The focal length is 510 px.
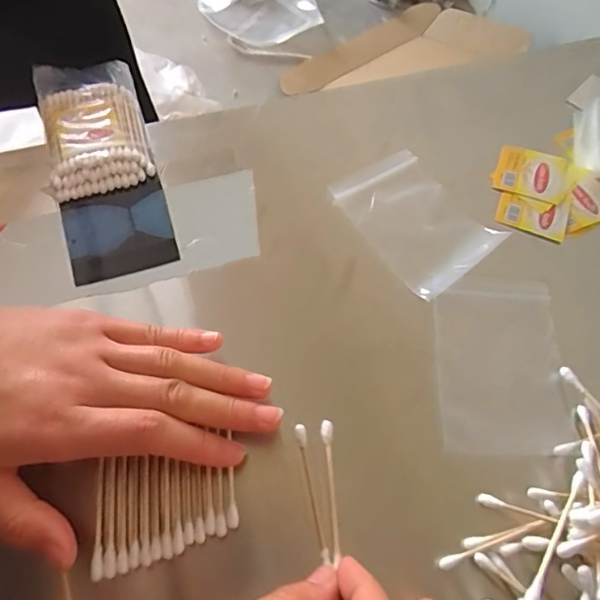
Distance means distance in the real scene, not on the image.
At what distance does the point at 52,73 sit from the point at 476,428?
1.191 feet

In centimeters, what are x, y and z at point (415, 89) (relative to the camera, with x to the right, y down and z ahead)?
(8.5, -15.5, 37.4)

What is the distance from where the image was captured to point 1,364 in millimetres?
226

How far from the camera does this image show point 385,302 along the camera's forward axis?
0.951 feet

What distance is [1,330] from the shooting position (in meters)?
0.243

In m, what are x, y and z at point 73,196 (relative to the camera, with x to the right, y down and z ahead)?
(-0.141, -0.064, 0.314)

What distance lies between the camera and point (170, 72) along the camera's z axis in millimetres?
936

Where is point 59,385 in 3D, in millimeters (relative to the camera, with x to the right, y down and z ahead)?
(-106, 37, 223)

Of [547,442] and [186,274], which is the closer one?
[547,442]

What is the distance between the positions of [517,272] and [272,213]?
0.152 m

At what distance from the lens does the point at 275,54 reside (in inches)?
42.22

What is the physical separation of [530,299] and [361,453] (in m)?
0.133

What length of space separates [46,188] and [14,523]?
0.655ft

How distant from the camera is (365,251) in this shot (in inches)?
12.05

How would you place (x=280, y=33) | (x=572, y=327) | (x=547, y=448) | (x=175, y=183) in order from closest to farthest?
(x=547, y=448)
(x=572, y=327)
(x=175, y=183)
(x=280, y=33)

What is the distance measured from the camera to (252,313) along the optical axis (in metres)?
0.293

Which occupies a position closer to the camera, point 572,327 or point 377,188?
point 572,327

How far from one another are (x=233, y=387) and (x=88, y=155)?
0.184 m

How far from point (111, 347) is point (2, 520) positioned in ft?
0.268

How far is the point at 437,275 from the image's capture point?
297 mm

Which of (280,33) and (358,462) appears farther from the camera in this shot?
(280,33)

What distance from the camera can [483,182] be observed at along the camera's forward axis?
0.339 m

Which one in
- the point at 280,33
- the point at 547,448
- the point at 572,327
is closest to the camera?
the point at 547,448
